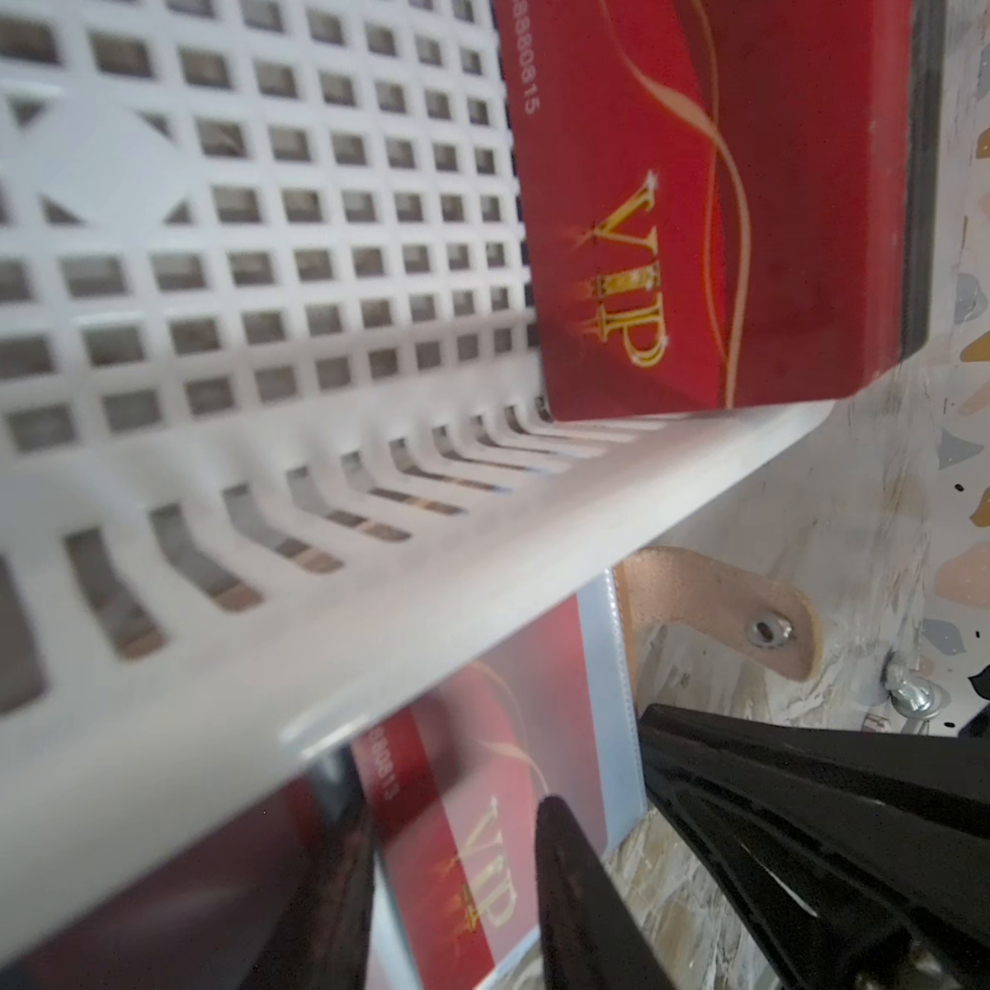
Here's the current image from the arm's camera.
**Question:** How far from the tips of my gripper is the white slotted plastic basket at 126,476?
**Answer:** 73 mm.

